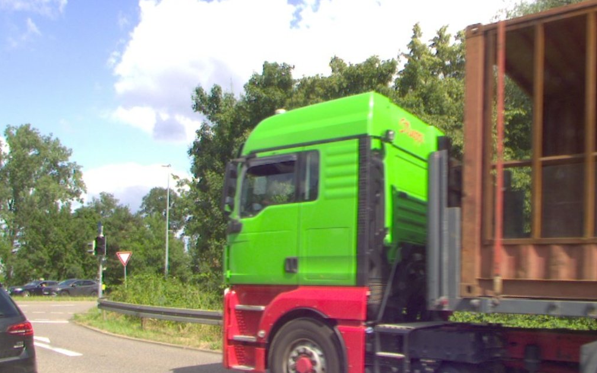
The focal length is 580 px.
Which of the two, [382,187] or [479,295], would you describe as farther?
[382,187]

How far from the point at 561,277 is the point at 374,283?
6.21 feet

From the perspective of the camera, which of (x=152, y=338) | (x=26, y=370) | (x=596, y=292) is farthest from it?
(x=152, y=338)

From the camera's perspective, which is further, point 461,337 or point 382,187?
point 382,187

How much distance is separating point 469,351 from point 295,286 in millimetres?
2159

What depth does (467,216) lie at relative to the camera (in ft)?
18.1

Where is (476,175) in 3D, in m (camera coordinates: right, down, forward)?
(1.96, -0.11, 6.35)

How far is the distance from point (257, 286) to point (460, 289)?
2676mm

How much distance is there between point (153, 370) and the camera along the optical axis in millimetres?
9211

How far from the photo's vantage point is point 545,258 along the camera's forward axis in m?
5.07

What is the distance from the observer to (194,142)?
32.4 m

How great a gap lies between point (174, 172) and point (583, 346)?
4277 centimetres

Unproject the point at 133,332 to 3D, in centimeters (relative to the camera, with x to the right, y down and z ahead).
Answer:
(-422, 361, 1500)

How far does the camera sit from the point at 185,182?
153 ft

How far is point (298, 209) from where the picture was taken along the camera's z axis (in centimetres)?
681

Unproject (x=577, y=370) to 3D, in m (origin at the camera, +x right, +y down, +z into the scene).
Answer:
(2.95, 1.85, 5.78)

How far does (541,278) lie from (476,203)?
1.38 m

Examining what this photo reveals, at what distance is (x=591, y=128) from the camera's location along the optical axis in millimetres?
7239

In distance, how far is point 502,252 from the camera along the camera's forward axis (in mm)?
5293

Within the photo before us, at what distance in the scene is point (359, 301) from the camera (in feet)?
19.9

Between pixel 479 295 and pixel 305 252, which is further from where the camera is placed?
pixel 305 252

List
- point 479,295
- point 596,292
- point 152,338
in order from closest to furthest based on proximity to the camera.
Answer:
point 596,292
point 479,295
point 152,338

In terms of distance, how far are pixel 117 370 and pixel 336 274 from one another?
4636 millimetres
